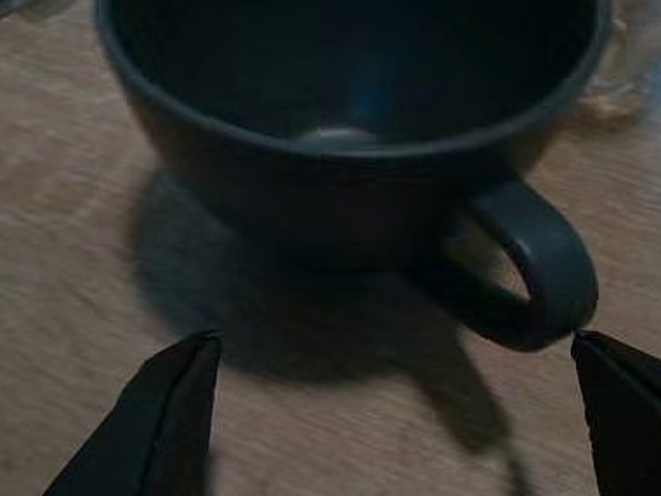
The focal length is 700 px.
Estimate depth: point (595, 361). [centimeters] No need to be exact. around 10 cm
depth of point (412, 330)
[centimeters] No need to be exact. around 15 cm
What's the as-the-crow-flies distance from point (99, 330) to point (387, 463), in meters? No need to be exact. around 0.07 m
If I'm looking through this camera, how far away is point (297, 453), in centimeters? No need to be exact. around 14 cm
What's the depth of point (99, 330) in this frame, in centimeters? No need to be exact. around 15 cm
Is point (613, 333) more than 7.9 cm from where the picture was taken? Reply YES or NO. YES
